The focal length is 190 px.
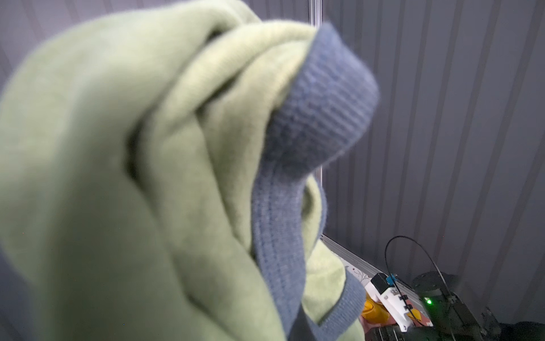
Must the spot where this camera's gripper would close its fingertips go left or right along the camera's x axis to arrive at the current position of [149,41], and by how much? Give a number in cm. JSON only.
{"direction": "left", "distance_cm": 3.0}

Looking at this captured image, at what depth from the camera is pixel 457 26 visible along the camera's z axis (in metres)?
0.417

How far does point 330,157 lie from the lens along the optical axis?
0.061m

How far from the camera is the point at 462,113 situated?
0.448 m

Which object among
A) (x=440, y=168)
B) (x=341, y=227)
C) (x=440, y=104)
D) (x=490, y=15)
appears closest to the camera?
(x=490, y=15)

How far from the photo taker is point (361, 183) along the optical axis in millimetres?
712

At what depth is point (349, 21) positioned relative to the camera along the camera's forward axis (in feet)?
1.930

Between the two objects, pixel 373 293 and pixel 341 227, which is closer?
pixel 373 293

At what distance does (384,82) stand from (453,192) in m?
0.333

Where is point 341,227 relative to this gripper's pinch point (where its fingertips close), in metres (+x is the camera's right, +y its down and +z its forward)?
(0.308, 0.187, 0.761)

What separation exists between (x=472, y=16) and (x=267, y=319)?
63.8cm

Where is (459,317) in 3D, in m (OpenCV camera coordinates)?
(0.255, 0.187, 0.258)

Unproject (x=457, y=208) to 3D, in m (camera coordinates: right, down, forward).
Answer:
(0.486, 0.094, 0.501)

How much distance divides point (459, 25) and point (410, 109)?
18.0cm

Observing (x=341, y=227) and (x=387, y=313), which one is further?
(x=341, y=227)

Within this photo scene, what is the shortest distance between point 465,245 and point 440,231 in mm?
56

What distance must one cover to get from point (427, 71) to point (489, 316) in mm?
478

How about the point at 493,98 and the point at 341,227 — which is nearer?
the point at 493,98

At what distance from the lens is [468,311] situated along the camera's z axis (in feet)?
0.825

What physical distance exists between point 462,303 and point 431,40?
1.684ft

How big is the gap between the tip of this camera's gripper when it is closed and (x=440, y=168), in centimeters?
61.4

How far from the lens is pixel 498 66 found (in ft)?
1.276

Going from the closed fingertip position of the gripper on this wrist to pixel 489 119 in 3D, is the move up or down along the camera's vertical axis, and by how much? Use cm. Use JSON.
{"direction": "up", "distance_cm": 15.6}

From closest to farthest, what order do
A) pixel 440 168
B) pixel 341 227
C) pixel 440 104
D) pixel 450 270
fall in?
pixel 440 104, pixel 440 168, pixel 450 270, pixel 341 227

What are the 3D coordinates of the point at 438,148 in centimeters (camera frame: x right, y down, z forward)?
(43.7, -5.3, 50.1)

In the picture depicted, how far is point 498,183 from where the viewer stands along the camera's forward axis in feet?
1.419

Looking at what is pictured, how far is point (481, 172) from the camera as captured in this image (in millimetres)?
448
